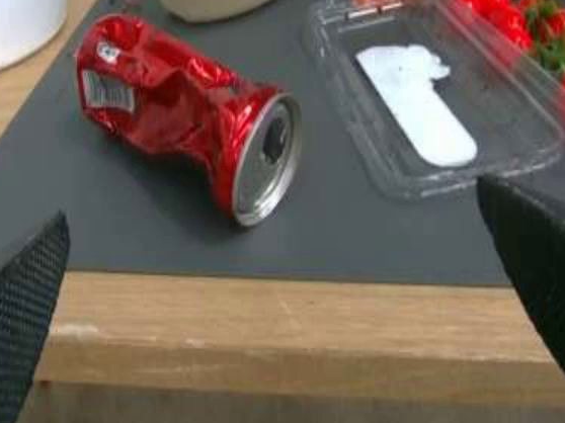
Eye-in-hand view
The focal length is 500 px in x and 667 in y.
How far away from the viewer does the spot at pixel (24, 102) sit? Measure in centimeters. 32.5cm
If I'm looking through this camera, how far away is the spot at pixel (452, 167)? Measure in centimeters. 27.9cm
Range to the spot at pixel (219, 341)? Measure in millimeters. 195mm
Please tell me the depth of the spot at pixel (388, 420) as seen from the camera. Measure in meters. 1.081m
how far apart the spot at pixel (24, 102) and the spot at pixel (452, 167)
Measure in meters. 0.278m
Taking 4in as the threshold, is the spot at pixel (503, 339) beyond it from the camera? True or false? true
